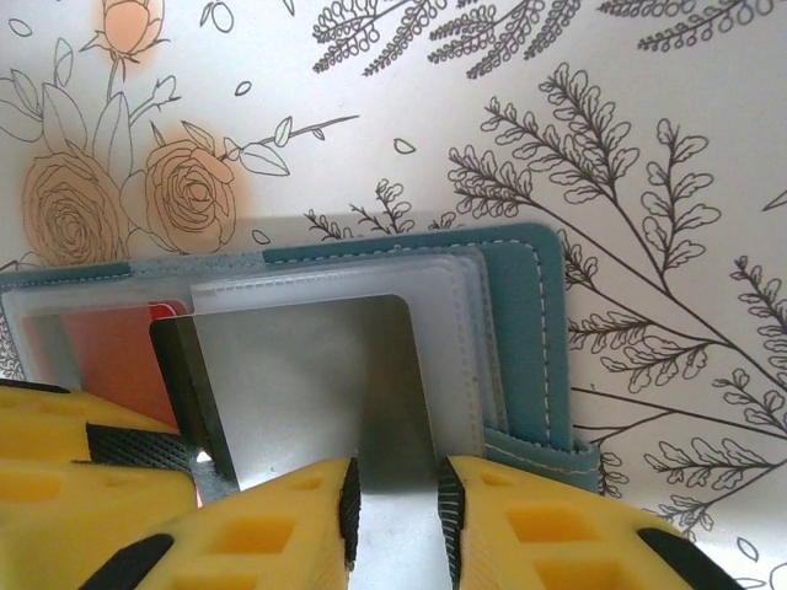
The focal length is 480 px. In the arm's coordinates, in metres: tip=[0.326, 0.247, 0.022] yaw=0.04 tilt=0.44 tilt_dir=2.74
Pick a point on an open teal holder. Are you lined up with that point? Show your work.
Open teal holder: at (534, 332)
Going straight down, the gripper lands at: (403, 477)
Error right in the image: about 0.022 m
Error up in the image: about 0.030 m
Image right, in the arm's axes = (cos(yaw), sin(yaw)) = (cos(0.04), sin(0.04)) = (0.999, 0.040)
Image up, in the arm's axes = (-sin(yaw), cos(yaw)) = (-0.040, 0.999)
Move = error right * image right + error up * image up = 0.022 * (0.999, 0.040) + 0.030 * (-0.040, 0.999) = (0.021, 0.031) m
Target = tip + move = (0.326, 0.247) + (0.021, 0.031) = (0.347, 0.278) m
Distance to move = sqrt(0.021^2 + 0.031^2) = 0.037 m
Lined up (within 0.02 m)? 0.037 >= 0.02, so no
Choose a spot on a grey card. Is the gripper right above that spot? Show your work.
Grey card: at (306, 382)
Going straight down, the gripper lands at: (403, 477)
Error right in the image: about -0.018 m
Error up in the image: about 0.019 m
Image right, in the arm's axes = (cos(yaw), sin(yaw)) = (cos(0.04), sin(0.04)) = (0.999, 0.040)
Image up, in the arm's axes = (-sin(yaw), cos(yaw)) = (-0.040, 0.999)
Move = error right * image right + error up * image up = -0.018 * (0.999, 0.040) + 0.019 * (-0.040, 0.999) = (-0.019, 0.018) m
Target = tip + move = (0.326, 0.247) + (-0.019, 0.018) = (0.307, 0.265) m
Distance to move = sqrt((-0.019)^2 + 0.018^2) = 0.026 m
Lined up (within 0.02 m)? 0.026 >= 0.02, so no
